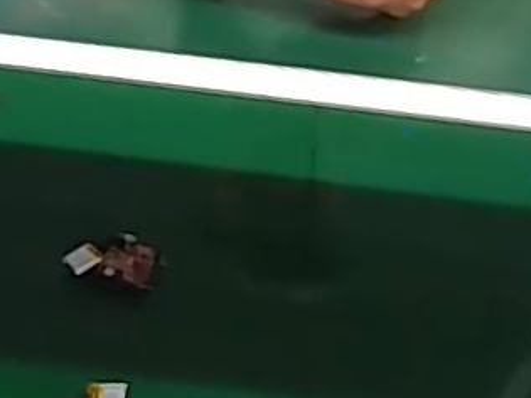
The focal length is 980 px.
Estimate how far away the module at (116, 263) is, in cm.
64.4
